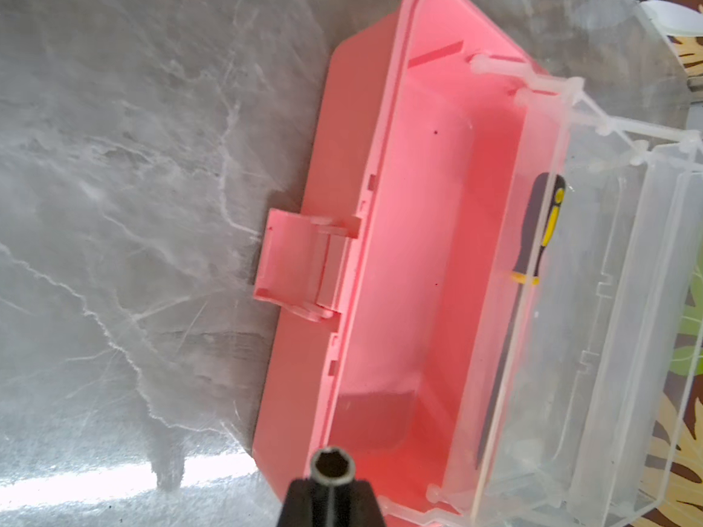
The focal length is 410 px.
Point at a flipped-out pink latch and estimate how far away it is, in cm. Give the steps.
Position in the image: (307, 268)
Opposite edges: (298, 314), (317, 217)
Size in pixels = √((317 − 298)² + (314 − 217)²) = 99 px
Physical size ≈ 4.7 cm
Depth = focal length × physical size ÷ size in pixels = 410 × 4.7 ÷ 99 = 19.5 cm
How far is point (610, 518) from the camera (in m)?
0.26
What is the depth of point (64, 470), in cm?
19.6
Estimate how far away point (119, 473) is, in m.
0.21
